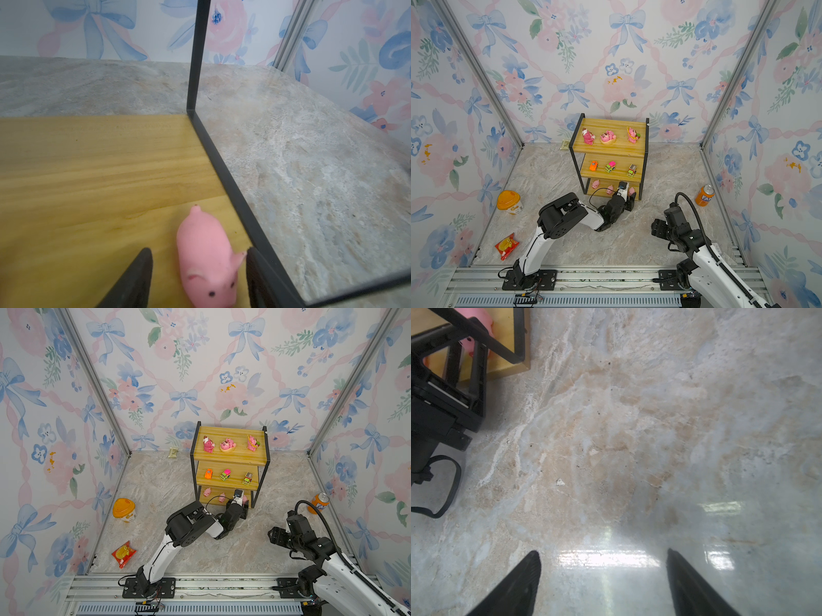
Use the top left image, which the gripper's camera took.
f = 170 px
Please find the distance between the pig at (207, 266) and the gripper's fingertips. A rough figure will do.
0.01 meters.
